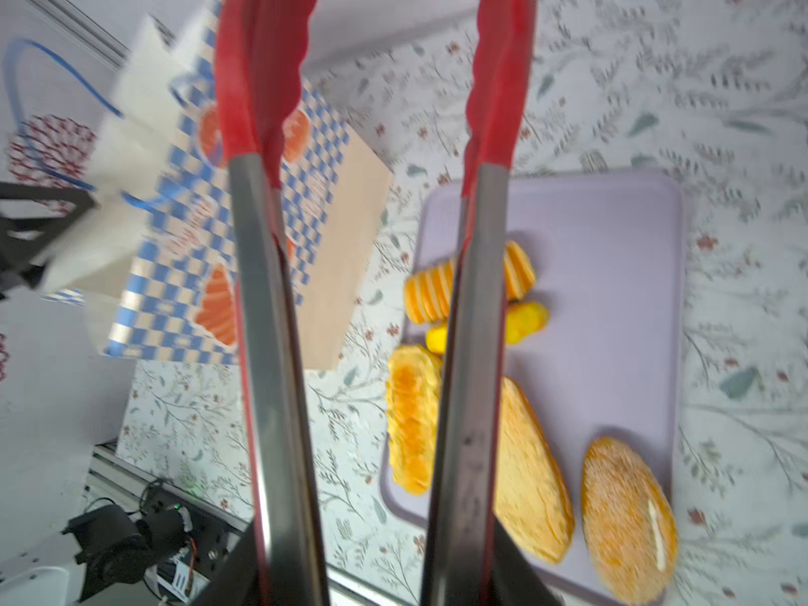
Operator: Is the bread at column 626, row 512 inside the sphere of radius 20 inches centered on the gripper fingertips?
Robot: yes
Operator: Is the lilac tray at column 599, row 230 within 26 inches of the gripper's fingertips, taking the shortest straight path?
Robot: yes
